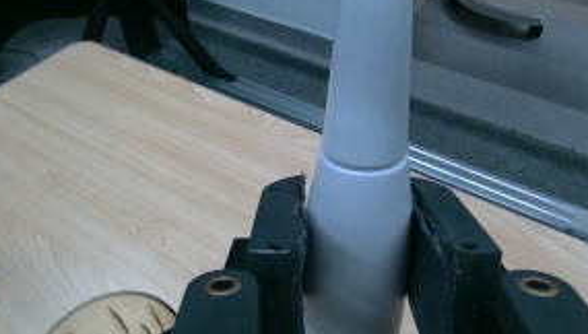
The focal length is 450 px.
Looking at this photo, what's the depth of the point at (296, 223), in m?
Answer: 0.085 m
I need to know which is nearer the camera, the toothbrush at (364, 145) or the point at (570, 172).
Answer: the toothbrush at (364, 145)
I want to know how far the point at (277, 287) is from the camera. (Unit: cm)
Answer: 7.5 cm
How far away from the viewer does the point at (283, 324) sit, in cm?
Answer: 7.6 cm
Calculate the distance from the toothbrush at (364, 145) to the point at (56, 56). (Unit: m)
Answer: 0.600 m
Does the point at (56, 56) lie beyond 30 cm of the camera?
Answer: yes
